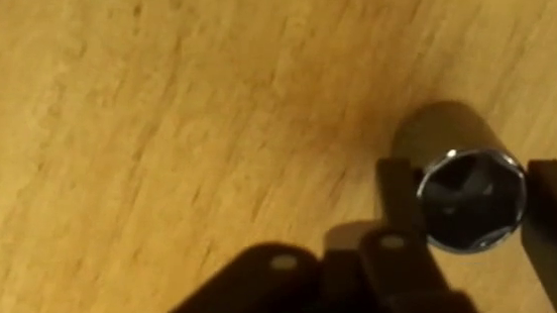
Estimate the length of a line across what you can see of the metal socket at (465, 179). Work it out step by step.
Actual size ~ 3.6 cm
Opposite edges: (433, 103), (493, 246)
Size in pixels = sqrt((493 - 433)**2 + (246 - 103)**2) = 155 px
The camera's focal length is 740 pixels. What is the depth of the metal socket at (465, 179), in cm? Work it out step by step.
Distance = focal length * actual size / size in pixels = 740 * 3.6 / 155 = 17.2 cm
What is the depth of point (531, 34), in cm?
17.7
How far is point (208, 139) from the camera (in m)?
0.175
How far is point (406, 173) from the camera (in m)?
0.156
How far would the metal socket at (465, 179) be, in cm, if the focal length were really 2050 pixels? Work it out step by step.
Distance = focal length * actual size / size in pixels = 2050 * 3.6 / 155 = 47.6 cm
